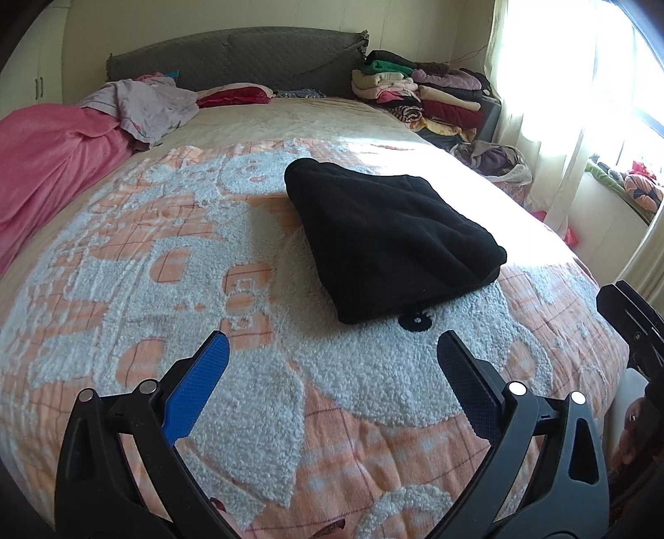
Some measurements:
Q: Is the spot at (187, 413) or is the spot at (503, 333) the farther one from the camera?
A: the spot at (503, 333)
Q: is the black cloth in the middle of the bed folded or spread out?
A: folded
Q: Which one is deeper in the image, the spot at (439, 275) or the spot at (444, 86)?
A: the spot at (444, 86)
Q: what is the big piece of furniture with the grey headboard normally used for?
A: sleeping on
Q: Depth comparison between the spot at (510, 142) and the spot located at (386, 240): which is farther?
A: the spot at (510, 142)
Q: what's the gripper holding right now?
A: nothing, it's empty
